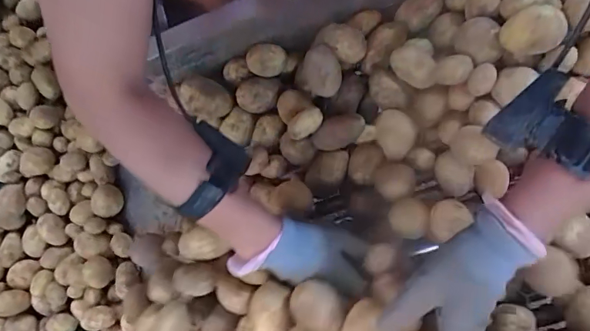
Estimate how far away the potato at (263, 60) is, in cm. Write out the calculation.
Edge pixels: (245, 59), (286, 59)
Real span ≈ 4.9 cm
Span in pixels = 286 - 245 = 41 px
Focal length ≈ 430 px
Distance from the camera = focal length * real span / span in pixels = 430 * 4.9 / 41 = 51.4 cm
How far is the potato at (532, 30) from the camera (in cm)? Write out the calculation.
Edge pixels: (499, 31), (567, 31)
Real span ≈ 6.7 cm
Span in pixels = 567 - 499 = 68 px
Distance from the camera = focal length * real span / span in pixels = 430 * 6.7 / 68 = 42.4 cm
